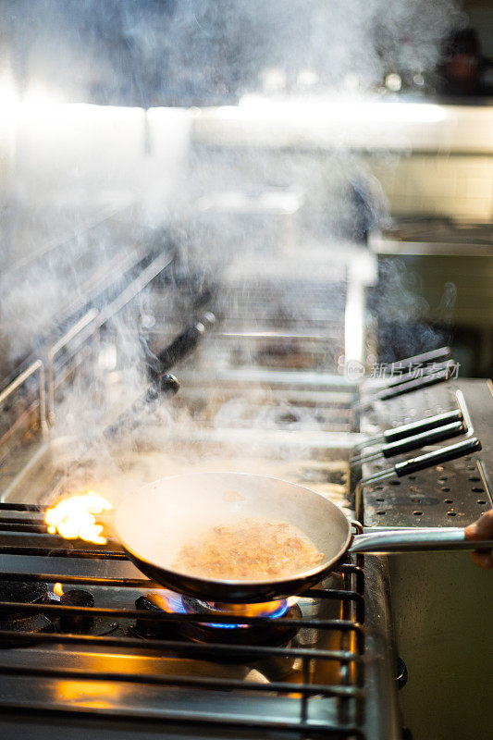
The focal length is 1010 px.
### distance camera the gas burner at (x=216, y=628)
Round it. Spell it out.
one hundred seven centimetres

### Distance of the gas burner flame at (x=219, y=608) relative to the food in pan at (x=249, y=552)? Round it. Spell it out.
seven centimetres

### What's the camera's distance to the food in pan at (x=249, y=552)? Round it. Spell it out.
one hundred twelve centimetres

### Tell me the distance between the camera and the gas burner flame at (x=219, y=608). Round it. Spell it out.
one hundred ten centimetres

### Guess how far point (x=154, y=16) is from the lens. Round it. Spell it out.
one hundred fifty-three centimetres

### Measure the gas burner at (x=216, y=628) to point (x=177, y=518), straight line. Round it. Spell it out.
eighteen centimetres

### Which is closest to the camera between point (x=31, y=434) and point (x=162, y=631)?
point (x=162, y=631)

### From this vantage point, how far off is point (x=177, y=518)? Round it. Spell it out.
one hundred twenty-two centimetres

